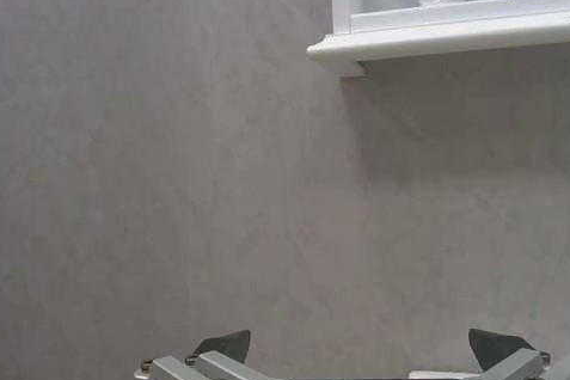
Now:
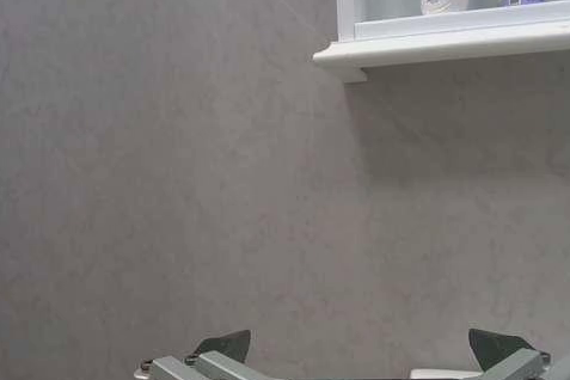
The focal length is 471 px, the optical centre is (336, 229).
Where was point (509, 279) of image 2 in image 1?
[510, 278]
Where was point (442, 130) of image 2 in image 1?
[441, 126]
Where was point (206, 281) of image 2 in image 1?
[200, 281]
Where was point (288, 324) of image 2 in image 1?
[284, 325]
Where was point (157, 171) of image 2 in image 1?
[150, 169]
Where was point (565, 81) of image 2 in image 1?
[568, 75]
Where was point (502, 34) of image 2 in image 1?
[503, 25]
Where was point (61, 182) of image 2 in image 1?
[53, 180]
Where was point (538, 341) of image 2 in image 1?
[539, 341]
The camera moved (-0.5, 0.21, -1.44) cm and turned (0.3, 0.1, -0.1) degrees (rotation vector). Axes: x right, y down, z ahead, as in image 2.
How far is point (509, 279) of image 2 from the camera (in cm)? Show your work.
Match in image 1: (510, 278)
Lens distortion: small
With the camera's turn undone = (510, 278) rotated by (-0.3, -0.1, 0.1) degrees = (509, 281)
Parallax in y = 281 − 279 = 2 px, too small to triangulate
Depth by eye ≈ 56.6 cm
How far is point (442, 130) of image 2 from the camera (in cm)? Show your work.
Match in image 1: (441, 126)
Lens distortion: small
With the camera's turn undone = (441, 126) rotated by (-0.3, -0.1, 0.1) degrees = (440, 129)
Parallax in x = 440 − 442 = -2 px, too small to triangulate
Depth by eye ≈ 55.7 cm
